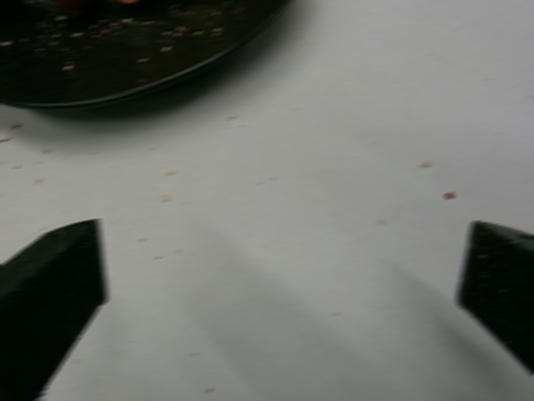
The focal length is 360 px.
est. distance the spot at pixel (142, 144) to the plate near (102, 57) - 6.6 cm.
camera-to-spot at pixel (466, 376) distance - 10.0 cm.
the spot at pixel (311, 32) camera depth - 19.8 cm.
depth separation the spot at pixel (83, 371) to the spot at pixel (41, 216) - 3.7 cm.
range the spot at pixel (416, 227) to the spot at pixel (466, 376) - 4.6 cm.
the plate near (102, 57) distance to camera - 19.2 cm.
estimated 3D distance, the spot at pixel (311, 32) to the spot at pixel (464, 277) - 15.8 cm.
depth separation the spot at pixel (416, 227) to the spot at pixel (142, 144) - 3.9 cm.
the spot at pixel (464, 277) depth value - 8.6 cm.
